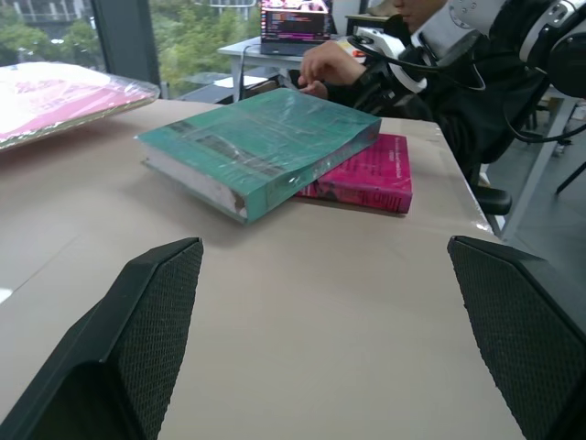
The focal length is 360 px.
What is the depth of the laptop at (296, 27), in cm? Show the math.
True span ≈ 19.7 cm
Opposite edges: (261, 27), (331, 27)
Apparent span = 331 - 261 = 70 px
Distance from the camera = focal length * true span / apparent span = 360 * 19.7 / 70 = 101.3 cm
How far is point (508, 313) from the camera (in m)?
0.075
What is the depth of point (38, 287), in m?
0.261
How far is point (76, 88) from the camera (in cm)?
49.8
